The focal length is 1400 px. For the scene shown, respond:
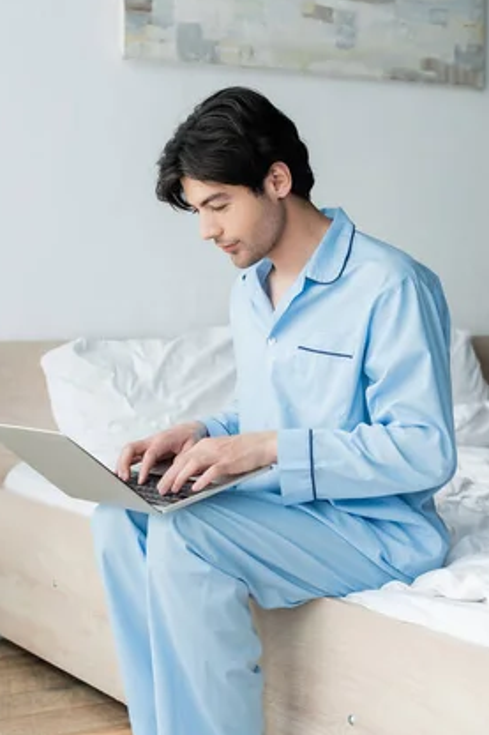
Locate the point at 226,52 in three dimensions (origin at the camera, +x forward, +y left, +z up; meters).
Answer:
(3.25, 0.04, 0.73)

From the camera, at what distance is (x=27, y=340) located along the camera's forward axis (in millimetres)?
3068

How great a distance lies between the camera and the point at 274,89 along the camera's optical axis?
335 centimetres

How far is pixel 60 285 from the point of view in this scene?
3.11 meters

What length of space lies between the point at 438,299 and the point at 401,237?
1624 mm

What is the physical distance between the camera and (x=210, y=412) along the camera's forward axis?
2948 mm

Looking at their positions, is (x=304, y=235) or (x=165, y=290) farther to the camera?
(x=165, y=290)

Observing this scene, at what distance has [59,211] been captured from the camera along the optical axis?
3.10m

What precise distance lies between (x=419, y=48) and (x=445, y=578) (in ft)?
6.73

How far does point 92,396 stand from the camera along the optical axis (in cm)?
287

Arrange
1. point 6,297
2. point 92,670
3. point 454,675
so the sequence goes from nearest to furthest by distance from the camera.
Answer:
point 454,675 < point 92,670 < point 6,297

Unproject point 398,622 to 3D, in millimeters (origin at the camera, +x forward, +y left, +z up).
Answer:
(1749, -192, -320)

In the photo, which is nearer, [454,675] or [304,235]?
[454,675]

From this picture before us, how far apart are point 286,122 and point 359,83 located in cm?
153

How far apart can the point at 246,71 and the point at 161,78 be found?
221 millimetres

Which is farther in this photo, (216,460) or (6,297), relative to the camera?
(6,297)

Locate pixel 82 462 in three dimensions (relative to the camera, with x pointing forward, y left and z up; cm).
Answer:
(180, 21, -12)

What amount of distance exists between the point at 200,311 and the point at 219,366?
0.86 feet

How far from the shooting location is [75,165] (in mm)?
3114

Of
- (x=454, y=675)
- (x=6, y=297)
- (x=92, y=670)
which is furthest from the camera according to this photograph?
(x=6, y=297)

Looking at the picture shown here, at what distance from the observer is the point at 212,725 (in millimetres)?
1851

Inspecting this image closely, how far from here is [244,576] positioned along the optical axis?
1890 mm

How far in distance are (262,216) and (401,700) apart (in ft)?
2.28
